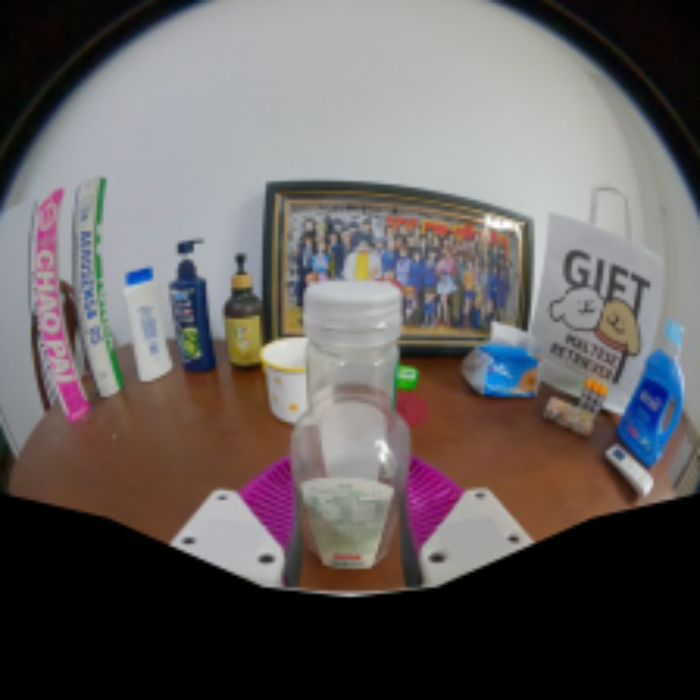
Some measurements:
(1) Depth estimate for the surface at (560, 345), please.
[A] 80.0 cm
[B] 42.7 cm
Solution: B
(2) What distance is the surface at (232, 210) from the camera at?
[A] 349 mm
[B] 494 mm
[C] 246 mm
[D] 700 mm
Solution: B
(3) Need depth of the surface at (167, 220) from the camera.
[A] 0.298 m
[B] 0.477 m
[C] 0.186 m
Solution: B
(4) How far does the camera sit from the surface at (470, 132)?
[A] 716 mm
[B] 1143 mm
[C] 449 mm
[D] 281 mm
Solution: C
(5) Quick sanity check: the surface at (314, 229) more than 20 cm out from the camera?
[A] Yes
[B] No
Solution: A
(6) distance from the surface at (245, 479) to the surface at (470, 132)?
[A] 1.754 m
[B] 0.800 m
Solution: B
